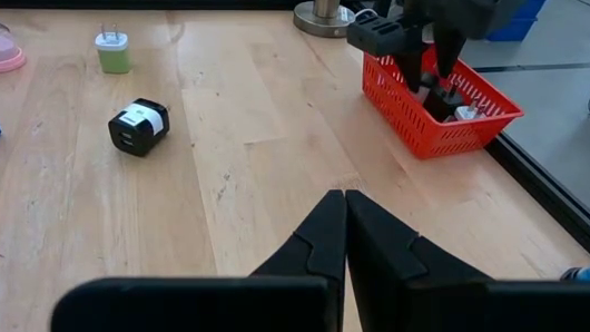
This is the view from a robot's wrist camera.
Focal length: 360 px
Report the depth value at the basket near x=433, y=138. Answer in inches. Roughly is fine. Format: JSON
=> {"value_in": 13}
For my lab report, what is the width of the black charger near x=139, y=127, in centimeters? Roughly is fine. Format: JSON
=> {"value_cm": 5}
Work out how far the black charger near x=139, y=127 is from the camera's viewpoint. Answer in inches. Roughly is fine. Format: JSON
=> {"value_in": 11}
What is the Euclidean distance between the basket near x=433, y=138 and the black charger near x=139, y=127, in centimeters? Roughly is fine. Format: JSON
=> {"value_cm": 26}
